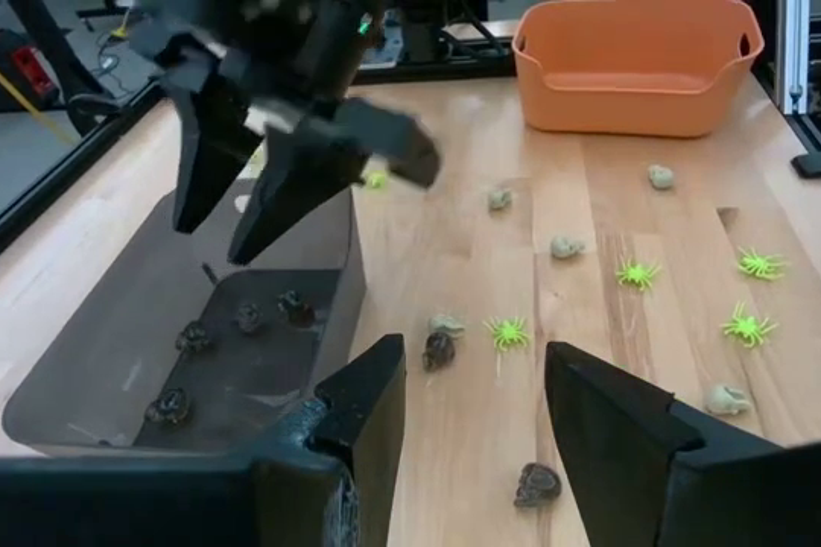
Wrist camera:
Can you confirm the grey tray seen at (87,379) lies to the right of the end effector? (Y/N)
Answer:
N
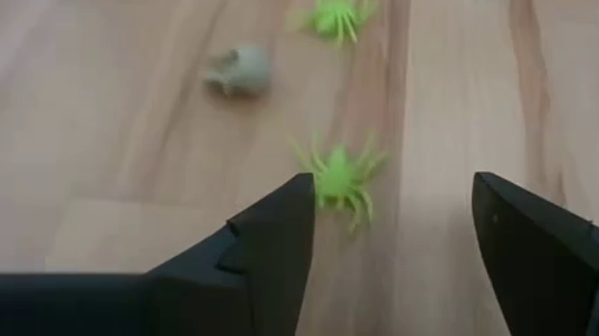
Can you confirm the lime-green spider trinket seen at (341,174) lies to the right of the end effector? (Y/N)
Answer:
N
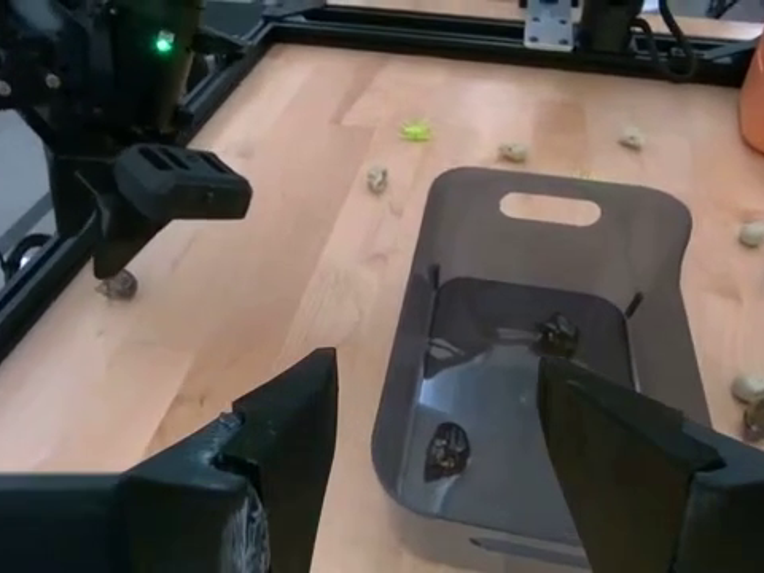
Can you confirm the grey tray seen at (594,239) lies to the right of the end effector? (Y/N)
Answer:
Y
